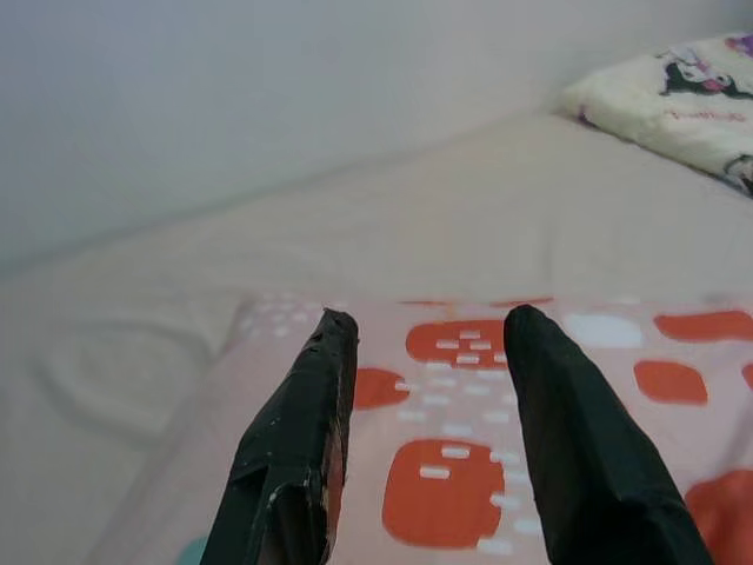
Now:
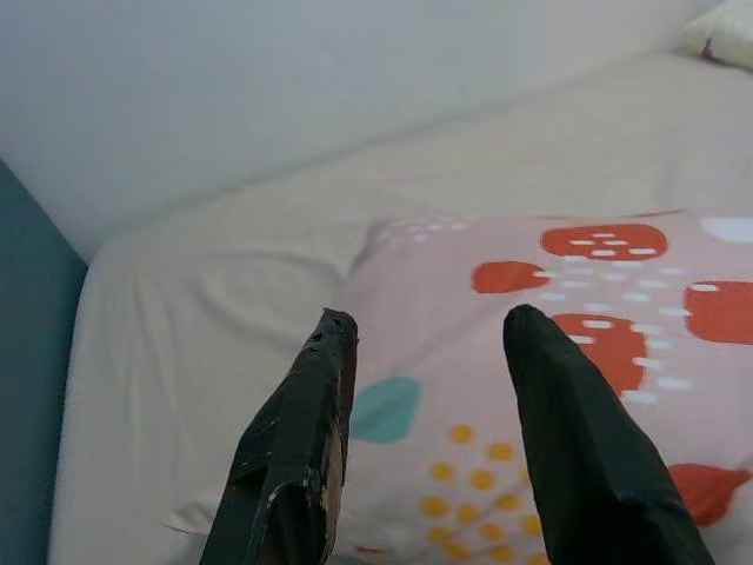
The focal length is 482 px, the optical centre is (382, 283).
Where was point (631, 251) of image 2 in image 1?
[495, 357]
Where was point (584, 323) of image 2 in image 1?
[442, 451]
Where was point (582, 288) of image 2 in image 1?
[443, 406]
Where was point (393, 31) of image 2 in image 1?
[279, 83]
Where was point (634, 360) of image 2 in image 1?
[492, 500]
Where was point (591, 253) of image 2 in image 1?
[455, 359]
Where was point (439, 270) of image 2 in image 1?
hidden
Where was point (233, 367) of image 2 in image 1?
[76, 471]
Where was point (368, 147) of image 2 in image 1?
[256, 201]
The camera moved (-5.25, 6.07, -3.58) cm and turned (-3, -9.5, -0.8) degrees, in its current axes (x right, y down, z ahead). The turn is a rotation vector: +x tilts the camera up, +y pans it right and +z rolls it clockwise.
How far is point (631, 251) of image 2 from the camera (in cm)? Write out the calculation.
In image 1: (495, 357)
Lens distortion: small
Without the rotation = (495, 357) rotated by (3, 9.5, 0.8) degrees = (581, 337)
Disparity in y = 337 − 251 = 86 px
Pixels from centre = 337 − 283 = 54 px
Depth = (focal length × move down − pixels from centre × move ahead) / disparity = (482 × 6.07 − 54 × (-3.58)) / 86 = (2925.74 − (-193.32)) / 86 = 3119.06 / 86 = 36.3 cm
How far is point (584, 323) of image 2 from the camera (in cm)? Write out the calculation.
In image 1: (442, 451)
Lens distortion: small
Without the rotation = (442, 451) rotated by (3, 9.5, 0.8) degrees = (522, 430)
Disparity in y = 430 − 323 = 107 px
Pixels from centre = 430 − 283 = 147 px
Depth = (focal length × move down − pixels from centre × move ahead) / disparity = (482 × 6.07 − 147 × (-3.58)) / 107 = (2925.74 − (-526.26)) / 107 = 3452 / 107 = 32.3 cm
